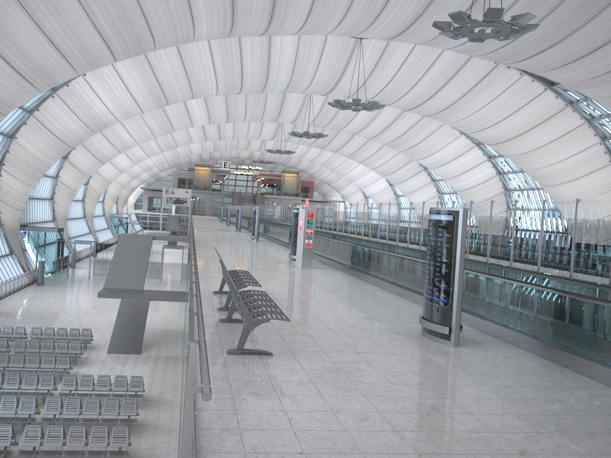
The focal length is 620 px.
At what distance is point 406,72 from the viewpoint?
155 ft

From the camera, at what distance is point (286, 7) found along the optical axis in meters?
30.0

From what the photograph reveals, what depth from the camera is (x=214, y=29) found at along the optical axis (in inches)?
1237

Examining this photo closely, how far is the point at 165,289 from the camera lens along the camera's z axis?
48572 millimetres

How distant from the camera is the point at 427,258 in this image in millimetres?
9185

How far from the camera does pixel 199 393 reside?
5.55 meters

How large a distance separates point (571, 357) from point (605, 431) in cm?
237

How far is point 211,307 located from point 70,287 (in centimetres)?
3932

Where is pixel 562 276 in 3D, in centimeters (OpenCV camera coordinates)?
(433, 81, 1063)

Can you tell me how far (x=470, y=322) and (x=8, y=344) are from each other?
20.9 metres

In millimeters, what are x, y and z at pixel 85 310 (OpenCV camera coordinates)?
(-13197, 4895, 36973)

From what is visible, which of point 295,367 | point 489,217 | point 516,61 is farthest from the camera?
point 516,61

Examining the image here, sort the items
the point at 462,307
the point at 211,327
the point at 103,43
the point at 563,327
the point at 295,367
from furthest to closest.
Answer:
the point at 103,43
the point at 462,307
the point at 211,327
the point at 563,327
the point at 295,367

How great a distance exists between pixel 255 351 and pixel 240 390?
1.42 metres

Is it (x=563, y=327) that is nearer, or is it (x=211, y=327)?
(x=563, y=327)

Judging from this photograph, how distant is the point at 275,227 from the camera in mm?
34647

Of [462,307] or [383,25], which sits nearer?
[462,307]

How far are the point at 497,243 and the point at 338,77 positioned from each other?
37.3 metres

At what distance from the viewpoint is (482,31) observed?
24861mm

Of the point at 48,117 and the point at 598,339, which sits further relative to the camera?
the point at 48,117

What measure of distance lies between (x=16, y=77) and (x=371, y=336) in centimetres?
2535

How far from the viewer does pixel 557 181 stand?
178ft

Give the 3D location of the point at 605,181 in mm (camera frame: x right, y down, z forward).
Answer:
(24646, -3902, 51838)
